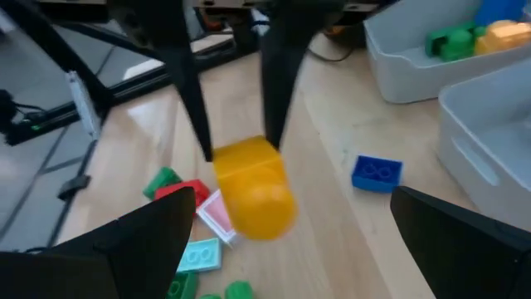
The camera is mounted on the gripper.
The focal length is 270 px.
The blue block is roughly 4.8cm across.
